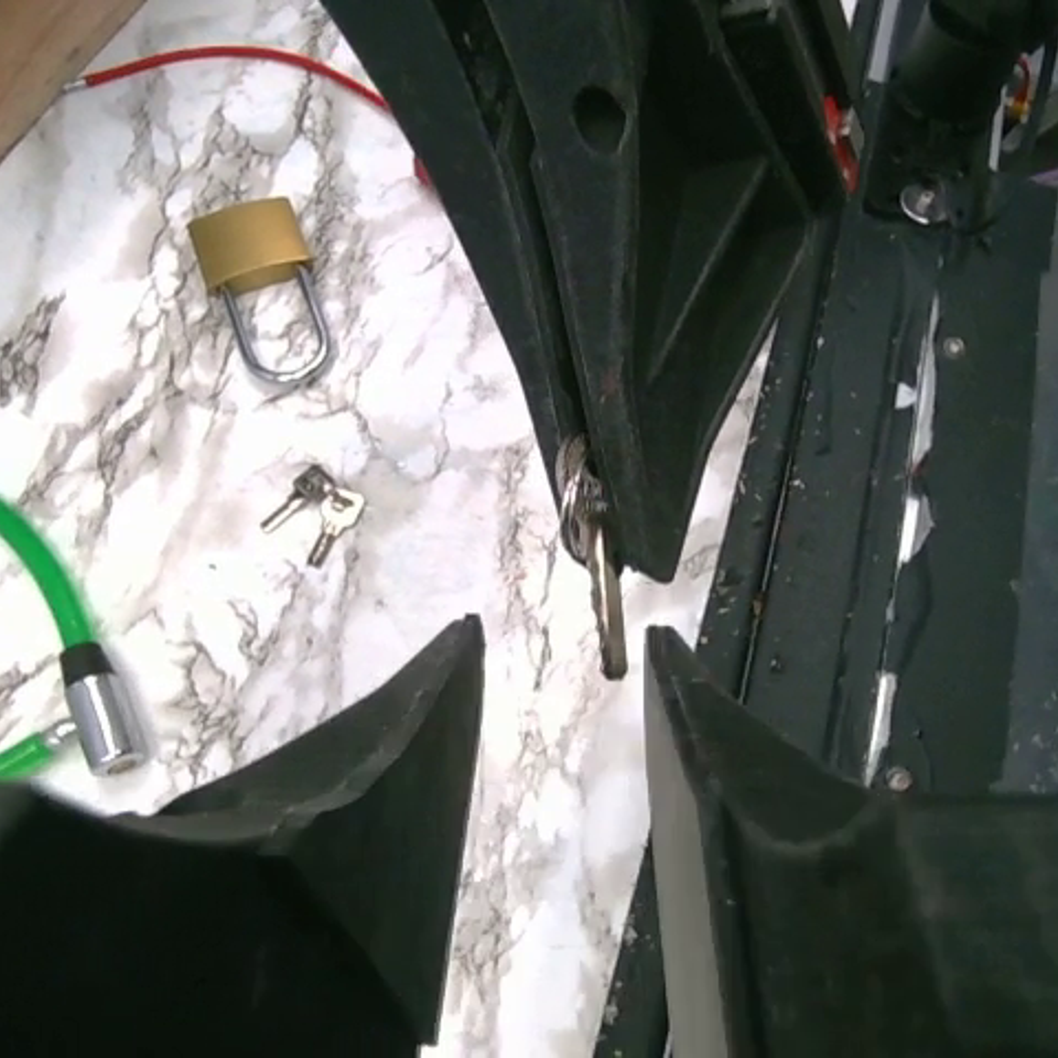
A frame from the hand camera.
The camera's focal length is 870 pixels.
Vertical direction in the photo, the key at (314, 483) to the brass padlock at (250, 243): up.
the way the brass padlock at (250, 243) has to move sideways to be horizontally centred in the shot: right.
